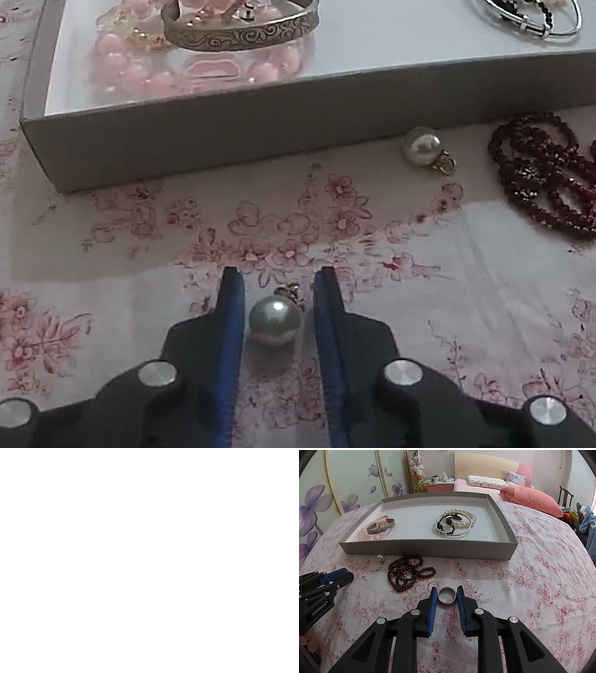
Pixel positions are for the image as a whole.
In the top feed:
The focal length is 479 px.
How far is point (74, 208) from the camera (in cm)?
14.3
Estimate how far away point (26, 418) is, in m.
0.06
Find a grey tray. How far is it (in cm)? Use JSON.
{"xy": [359, 120], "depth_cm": 14.9}
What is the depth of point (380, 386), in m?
0.07
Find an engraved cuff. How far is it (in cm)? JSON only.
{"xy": [242, 34], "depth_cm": 17.1}
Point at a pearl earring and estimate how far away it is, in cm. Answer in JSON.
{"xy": [275, 322], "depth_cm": 11.6}
